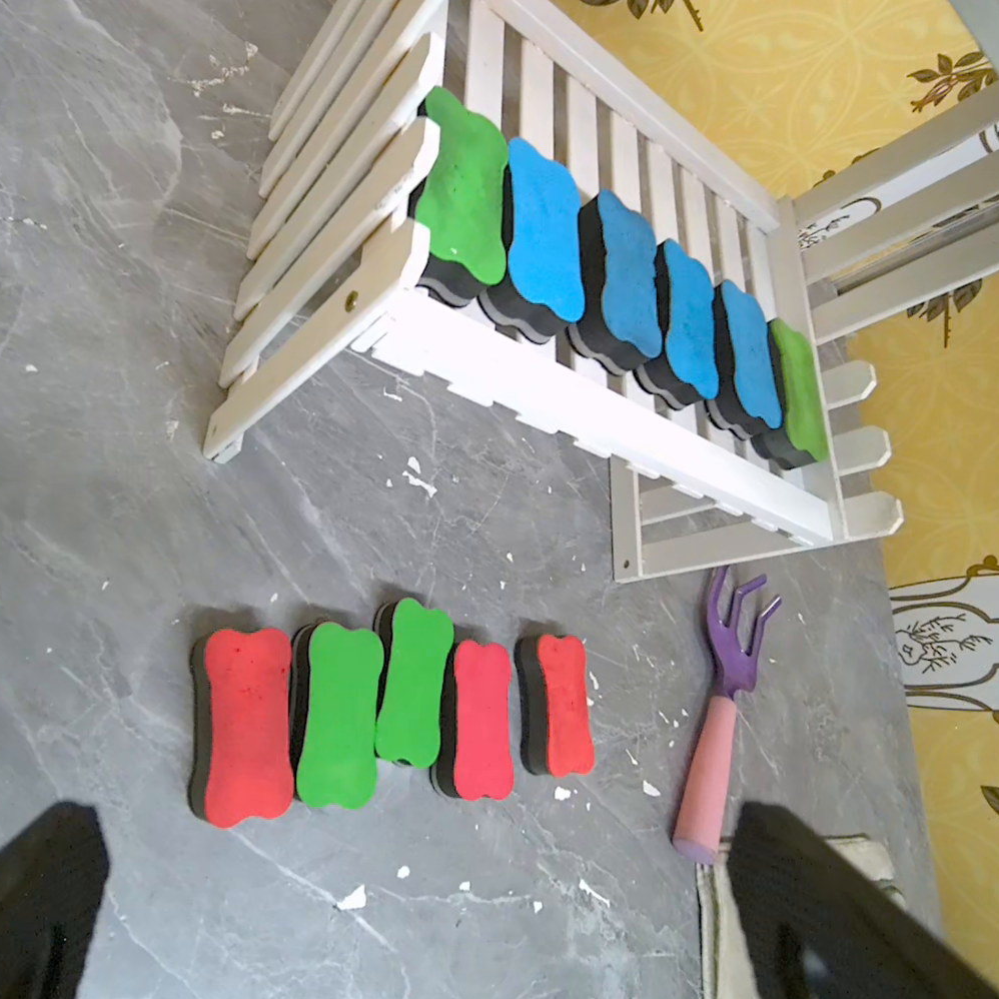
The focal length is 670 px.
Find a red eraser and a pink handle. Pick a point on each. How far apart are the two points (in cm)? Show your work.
Red eraser: pixel (245, 774), depth ≈ 26.8 cm
Pink handle: pixel (706, 791), depth ≈ 42.6 cm
Offset in the image plane ≈ 26.7 cm
Depth offset = 42.6 − 26.8 = 15.8 cm
Distance = √(offset in the image plane² + depth offset²) = √(26.7² + 15.8²) = 31.0 cm
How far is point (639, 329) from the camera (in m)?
0.276
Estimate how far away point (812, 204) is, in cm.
41.2
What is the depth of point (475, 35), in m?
0.303
